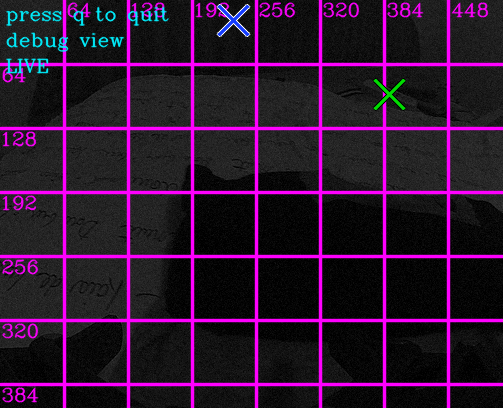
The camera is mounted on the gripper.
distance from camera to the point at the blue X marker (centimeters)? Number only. 89.4
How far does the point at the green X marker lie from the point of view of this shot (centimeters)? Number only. 85.0
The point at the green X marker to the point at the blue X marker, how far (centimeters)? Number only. 49.9
